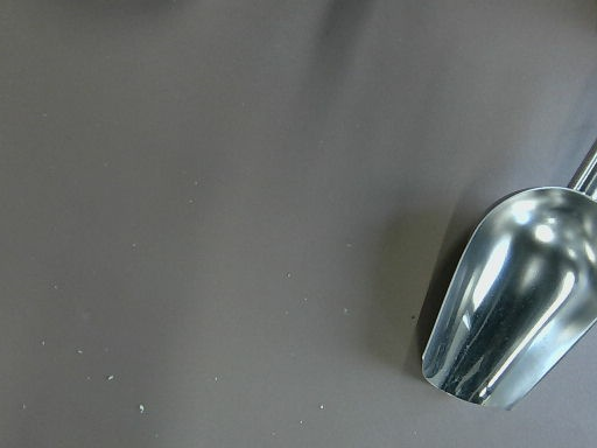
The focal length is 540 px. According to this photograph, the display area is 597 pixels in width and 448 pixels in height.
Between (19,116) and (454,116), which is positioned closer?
(19,116)

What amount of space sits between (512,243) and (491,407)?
0.372 feet

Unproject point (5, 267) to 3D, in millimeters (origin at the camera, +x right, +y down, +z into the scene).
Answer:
(-179, 27, 325)

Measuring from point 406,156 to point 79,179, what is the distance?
20.9 centimetres

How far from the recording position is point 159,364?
0.34 m

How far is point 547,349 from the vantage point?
34.0cm

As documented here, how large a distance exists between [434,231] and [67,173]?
238 mm

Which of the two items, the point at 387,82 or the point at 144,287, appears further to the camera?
the point at 387,82

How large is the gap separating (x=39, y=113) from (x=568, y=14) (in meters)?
0.36

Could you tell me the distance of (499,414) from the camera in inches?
14.26

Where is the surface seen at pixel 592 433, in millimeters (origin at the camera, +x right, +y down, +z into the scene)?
(203, 145, 370)

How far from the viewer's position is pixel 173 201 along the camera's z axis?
0.34m

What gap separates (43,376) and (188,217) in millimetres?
131

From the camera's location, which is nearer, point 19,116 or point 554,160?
point 19,116

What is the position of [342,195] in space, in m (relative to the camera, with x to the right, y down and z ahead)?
(0.029, -0.019, 0.353)

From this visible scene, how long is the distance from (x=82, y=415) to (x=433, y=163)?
276mm

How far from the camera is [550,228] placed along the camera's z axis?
1.121 feet

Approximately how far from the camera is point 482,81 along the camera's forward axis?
368 mm

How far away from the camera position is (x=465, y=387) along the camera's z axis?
347mm

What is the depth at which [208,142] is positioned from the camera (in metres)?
0.34

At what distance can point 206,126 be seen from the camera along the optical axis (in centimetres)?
34.4
